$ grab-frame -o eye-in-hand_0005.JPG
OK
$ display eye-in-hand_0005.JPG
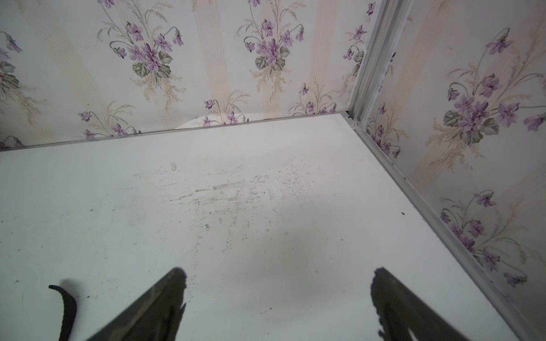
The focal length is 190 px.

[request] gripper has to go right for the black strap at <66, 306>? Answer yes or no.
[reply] no
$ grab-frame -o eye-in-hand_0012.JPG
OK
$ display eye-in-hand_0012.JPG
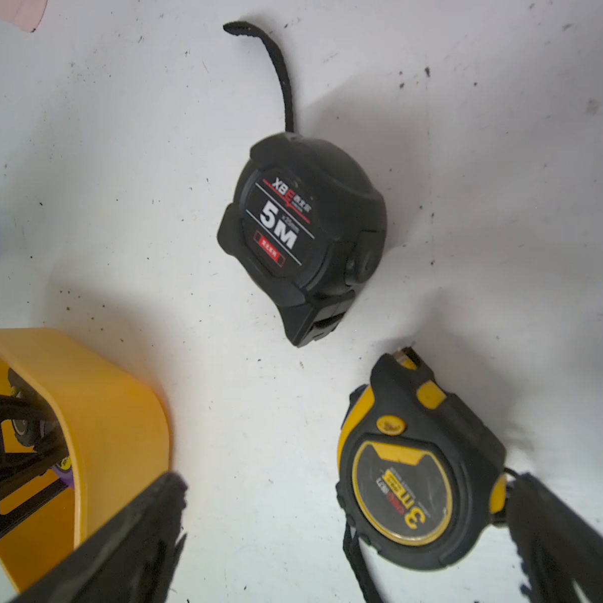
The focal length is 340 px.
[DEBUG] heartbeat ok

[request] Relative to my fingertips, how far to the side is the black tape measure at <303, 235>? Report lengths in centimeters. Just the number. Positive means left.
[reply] +1.5
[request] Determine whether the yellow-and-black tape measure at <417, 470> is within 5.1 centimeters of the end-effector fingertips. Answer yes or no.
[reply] yes
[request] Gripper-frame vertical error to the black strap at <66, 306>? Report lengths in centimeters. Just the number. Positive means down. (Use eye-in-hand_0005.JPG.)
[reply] +11.5
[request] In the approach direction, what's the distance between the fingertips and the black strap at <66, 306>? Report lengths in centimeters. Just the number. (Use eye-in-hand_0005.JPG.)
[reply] 5.1
